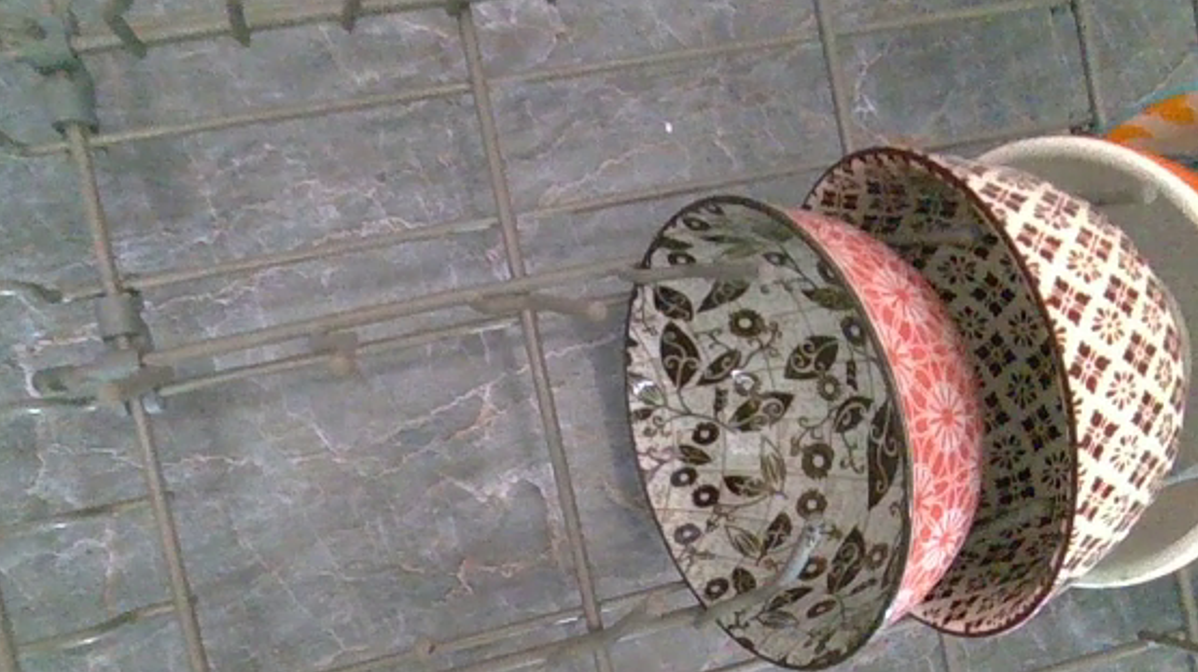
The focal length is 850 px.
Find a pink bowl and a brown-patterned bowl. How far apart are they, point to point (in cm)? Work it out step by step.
Pink bowl: at (929, 395), depth ≈ 16.3 cm
Brown-patterned bowl: at (1054, 341), depth ≈ 14.9 cm
Difference across the image ≈ 1.9 cm
Depth difference = 16.3 − 14.9 = 1.4 cm
Distance = √(difference across the image² + depth difference²) = √(1.9² + 1.4²) = 2.4 cm
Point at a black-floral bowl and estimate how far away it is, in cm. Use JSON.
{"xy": [763, 438], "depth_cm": 26.1}
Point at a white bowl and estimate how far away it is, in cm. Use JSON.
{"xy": [1194, 384], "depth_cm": 18.3}
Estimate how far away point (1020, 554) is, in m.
0.183
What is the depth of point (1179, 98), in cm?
21.3
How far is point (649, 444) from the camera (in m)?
0.262
